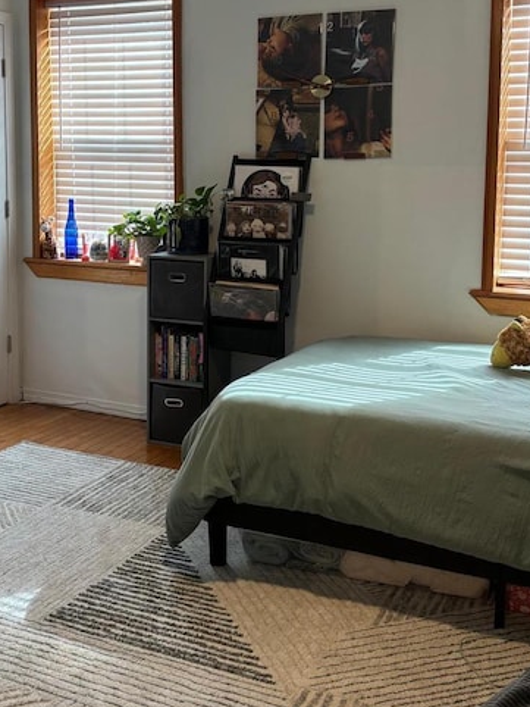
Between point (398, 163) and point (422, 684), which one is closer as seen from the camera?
point (422, 684)

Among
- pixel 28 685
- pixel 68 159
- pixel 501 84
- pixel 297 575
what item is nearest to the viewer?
pixel 28 685

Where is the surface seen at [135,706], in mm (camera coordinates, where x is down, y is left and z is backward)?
(935, 348, -2577)

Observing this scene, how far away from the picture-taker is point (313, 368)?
374 centimetres

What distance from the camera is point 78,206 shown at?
5249 mm

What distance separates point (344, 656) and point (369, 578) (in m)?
0.48

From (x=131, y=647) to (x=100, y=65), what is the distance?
3291 millimetres

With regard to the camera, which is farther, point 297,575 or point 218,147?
point 218,147

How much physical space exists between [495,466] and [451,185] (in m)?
1.82

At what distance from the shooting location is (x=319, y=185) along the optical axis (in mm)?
4570

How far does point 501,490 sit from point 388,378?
0.78 m

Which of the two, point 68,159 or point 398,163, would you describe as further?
point 68,159

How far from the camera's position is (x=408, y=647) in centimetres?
294

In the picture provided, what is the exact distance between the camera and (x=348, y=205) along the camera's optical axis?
178 inches

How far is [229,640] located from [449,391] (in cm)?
113

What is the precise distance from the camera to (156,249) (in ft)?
16.0

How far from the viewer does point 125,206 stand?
16.8 ft

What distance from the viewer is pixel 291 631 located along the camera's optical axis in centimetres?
301

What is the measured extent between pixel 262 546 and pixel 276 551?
57 millimetres

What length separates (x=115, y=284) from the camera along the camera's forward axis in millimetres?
5141

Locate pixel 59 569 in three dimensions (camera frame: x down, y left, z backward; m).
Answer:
(0.76, 0.73, -3.34)

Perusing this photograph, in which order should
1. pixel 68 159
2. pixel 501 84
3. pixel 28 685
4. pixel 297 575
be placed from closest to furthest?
pixel 28 685 → pixel 297 575 → pixel 501 84 → pixel 68 159

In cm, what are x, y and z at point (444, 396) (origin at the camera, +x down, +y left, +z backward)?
(14, -60, -327)
